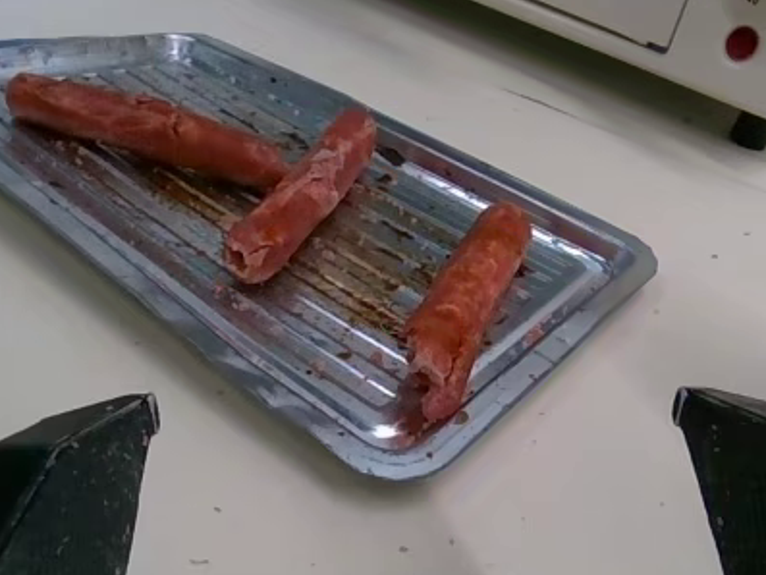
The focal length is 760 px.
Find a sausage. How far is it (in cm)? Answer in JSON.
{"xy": [460, 311], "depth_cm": 18.5}
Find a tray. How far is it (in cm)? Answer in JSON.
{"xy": [572, 253], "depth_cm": 25.0}
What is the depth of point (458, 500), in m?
0.167
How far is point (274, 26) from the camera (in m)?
0.396
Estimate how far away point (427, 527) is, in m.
0.160
